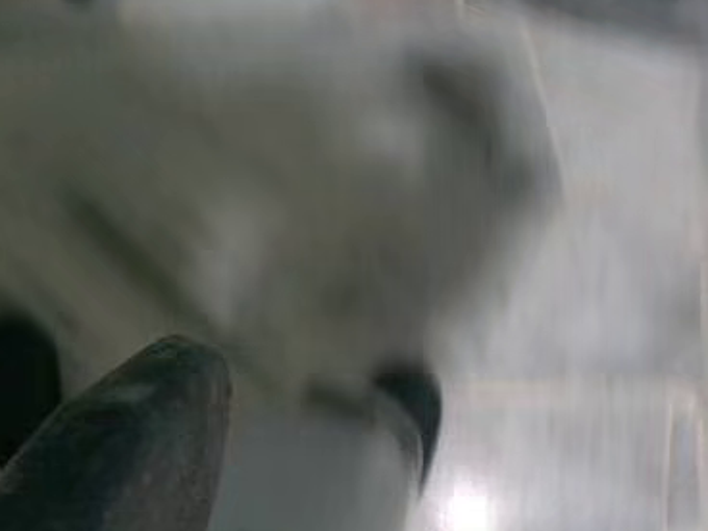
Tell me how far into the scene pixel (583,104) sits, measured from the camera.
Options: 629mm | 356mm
629mm
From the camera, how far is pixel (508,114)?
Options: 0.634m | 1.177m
0.634m
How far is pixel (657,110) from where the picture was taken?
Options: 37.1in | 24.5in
24.5in
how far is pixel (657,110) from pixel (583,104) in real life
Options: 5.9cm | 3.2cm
5.9cm
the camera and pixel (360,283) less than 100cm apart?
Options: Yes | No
Yes
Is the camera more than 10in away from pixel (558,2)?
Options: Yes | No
Yes
